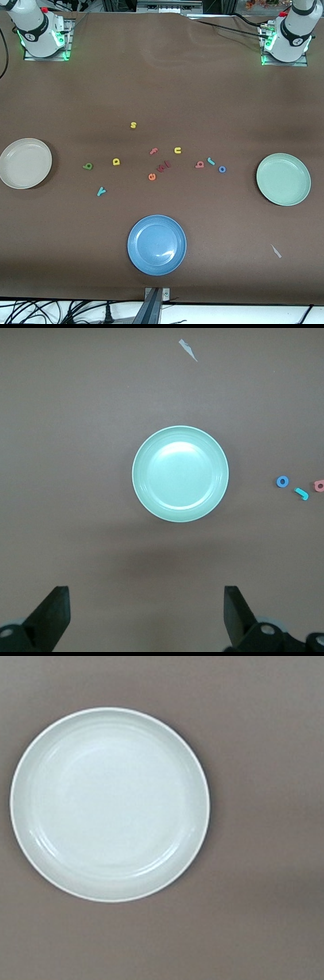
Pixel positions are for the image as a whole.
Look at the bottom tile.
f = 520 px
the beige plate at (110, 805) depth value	53.9 cm.
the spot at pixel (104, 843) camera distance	54.8 cm.
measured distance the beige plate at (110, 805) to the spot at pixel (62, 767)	6.2 cm.
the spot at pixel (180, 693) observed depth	51.8 cm.
